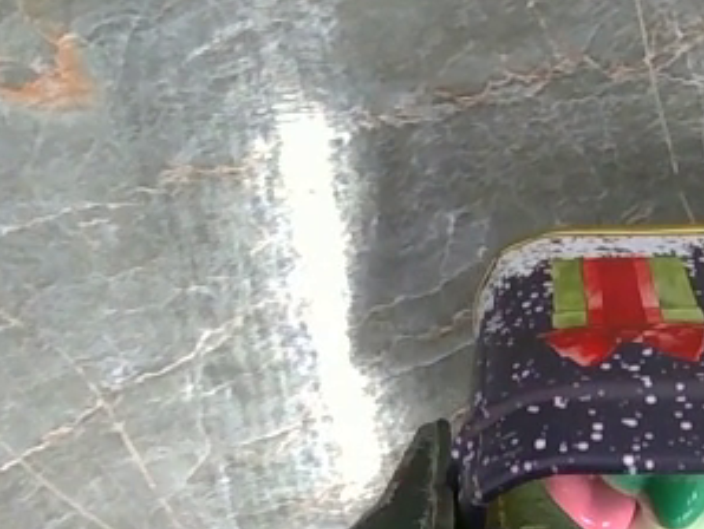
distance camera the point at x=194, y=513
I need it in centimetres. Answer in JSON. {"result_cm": 19.6}
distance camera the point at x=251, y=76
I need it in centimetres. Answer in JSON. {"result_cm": 17.1}
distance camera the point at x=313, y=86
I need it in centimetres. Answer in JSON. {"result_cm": 17.0}
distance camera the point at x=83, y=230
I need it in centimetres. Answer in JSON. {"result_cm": 18.2}
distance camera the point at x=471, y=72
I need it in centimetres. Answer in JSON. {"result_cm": 16.7}
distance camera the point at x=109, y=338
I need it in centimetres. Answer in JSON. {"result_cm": 18.7}
